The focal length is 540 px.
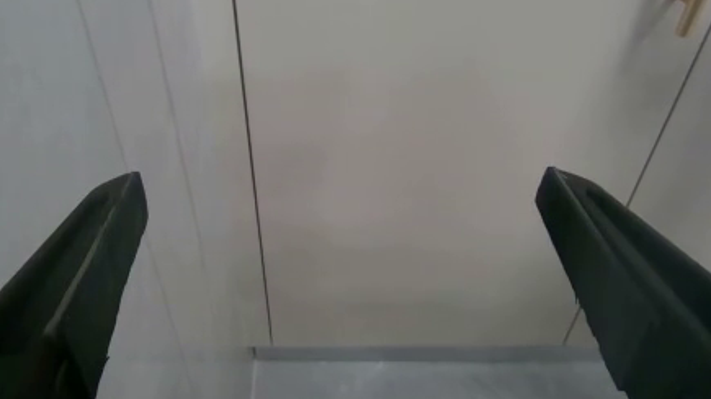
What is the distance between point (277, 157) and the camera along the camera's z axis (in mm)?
589

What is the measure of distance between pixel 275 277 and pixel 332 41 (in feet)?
1.070

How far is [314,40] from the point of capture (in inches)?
19.97

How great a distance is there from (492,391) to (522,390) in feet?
0.149

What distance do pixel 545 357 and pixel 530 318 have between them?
0.120 metres

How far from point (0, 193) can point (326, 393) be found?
0.686 metres

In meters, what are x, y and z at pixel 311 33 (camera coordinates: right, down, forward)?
(-0.043, -0.155, 0.502)

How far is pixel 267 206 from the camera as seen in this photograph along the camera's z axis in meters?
0.626

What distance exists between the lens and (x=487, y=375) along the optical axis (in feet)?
2.746

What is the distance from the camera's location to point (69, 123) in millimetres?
228

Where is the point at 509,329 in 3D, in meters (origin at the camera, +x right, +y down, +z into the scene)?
(0.225, 0.193, 0.807)

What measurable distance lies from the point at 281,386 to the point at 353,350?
122mm

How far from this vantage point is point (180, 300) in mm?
407

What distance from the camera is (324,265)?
702mm

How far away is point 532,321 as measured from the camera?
0.793m

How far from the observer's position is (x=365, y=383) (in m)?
0.810

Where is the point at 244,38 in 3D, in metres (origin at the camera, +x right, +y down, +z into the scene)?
(-0.106, -0.152, 0.501)

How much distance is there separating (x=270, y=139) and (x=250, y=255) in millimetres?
172
